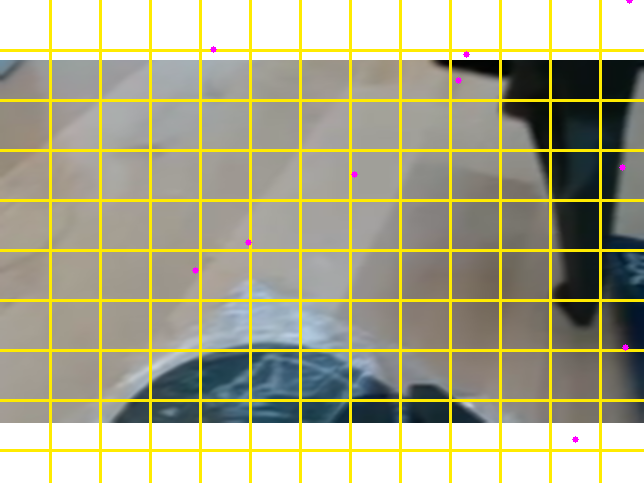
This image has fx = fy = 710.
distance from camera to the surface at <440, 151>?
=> 284 mm
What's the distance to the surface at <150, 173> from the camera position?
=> 272 mm
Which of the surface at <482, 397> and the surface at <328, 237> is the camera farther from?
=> the surface at <328, 237>
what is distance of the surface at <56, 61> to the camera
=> 343 mm
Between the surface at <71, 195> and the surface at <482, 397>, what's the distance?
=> 163 mm
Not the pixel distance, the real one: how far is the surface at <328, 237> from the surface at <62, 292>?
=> 87 mm
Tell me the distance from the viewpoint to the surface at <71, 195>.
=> 261 mm
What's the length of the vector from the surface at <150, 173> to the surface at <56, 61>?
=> 111 mm
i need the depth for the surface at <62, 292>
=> 221 mm
